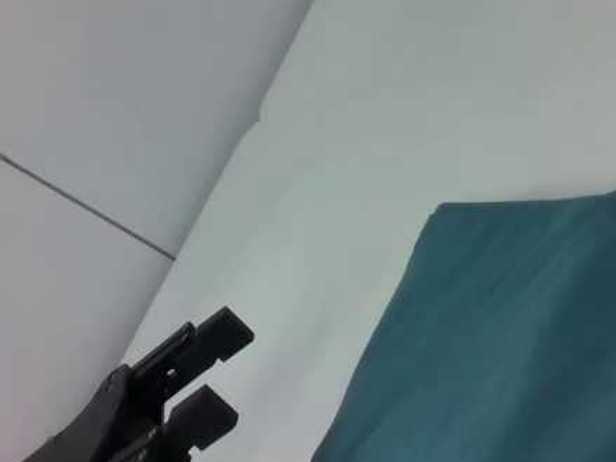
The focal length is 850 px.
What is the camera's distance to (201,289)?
0.726 m

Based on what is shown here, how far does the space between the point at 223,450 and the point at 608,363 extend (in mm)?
325

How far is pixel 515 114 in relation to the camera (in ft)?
1.584

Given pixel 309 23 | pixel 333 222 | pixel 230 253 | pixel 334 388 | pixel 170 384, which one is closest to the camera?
pixel 170 384

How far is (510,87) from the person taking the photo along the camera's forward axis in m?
0.502

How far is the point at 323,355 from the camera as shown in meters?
0.521

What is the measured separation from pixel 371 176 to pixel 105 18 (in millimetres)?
362

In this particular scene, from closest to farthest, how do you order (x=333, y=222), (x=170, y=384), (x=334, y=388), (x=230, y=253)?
(x=170, y=384) < (x=334, y=388) < (x=333, y=222) < (x=230, y=253)

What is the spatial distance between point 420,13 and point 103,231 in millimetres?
365

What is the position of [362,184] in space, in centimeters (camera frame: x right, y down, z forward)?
(3.8, -3.2, 58.8)

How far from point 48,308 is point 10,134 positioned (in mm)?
161

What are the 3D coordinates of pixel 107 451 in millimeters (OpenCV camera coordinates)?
(-79, 87, 340)

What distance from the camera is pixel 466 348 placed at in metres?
0.360

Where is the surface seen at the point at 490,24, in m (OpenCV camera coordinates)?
(0.120, -0.136, 0.559)

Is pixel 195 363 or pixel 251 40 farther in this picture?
pixel 251 40

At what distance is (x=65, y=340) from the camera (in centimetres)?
79.4

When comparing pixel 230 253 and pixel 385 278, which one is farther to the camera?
pixel 230 253

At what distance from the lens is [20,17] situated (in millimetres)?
766

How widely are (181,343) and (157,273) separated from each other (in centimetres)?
47.5

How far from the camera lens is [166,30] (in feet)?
2.749

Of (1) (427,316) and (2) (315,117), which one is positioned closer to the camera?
(1) (427,316)

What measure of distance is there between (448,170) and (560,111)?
82mm

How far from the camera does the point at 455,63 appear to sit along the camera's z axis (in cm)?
57.0
